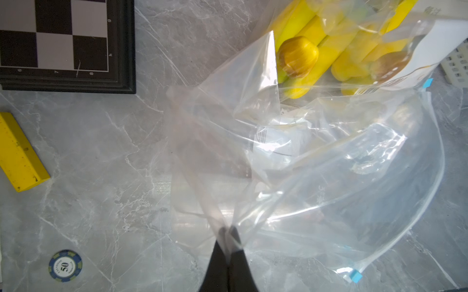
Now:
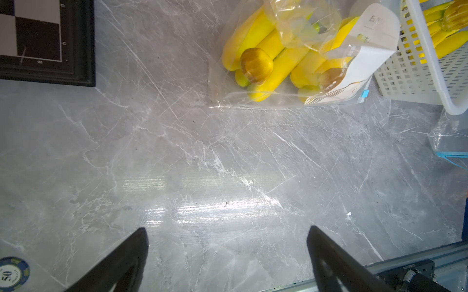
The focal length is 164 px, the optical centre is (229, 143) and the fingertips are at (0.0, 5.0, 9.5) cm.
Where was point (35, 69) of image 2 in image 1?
[87, 80]
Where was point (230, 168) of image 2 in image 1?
[263, 172]
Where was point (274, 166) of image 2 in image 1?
[314, 169]
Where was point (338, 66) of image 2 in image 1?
[399, 50]
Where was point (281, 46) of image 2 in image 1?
[323, 34]
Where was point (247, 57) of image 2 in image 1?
[287, 48]
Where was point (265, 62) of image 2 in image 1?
[309, 51]
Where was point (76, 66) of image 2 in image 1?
[120, 75]
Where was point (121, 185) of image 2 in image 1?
[158, 187]
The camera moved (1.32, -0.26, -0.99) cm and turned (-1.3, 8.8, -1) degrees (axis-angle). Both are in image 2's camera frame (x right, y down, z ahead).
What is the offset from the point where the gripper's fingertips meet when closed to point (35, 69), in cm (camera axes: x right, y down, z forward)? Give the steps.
Match in image 1: (87, 80)
Lens distortion: small
With the camera's turn undone = (87, 80) rotated by (1.3, -8.8, 1) degrees = (35, 61)
Disparity in y = 61 − 69 = -8 px, too small to triangulate
Estimated depth ≈ 17.0 cm
Right of the camera ≈ -20.1 cm
Down from the camera ≈ -7.2 cm
From the fingertips = (right, down, depth) − fingertips = (-20.1, -7.2, 17.0) − (0.0, 5.0, 9.5) = (-20.1, -12.2, 7.5) cm
Between the fingers? no
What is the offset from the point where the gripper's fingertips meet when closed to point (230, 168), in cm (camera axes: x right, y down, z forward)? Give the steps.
Match in image 1: (263, 172)
Lens distortion: small
With the camera's turn undone = (263, 172) rotated by (1.3, -8.8, 1) degrees = (237, 168)
Disparity in x = 237 − 230 = 7 px, too small to triangulate
Estimated depth ≈ 27.3 cm
Right of the camera ≈ 0.2 cm
Down from the camera ≈ 4.0 cm
From the fingertips = (right, down, depth) − fingertips = (0.2, 4.0, 27.3) − (0.0, 5.0, 9.5) = (0.2, -1.0, 17.8) cm
Between the fingers? no
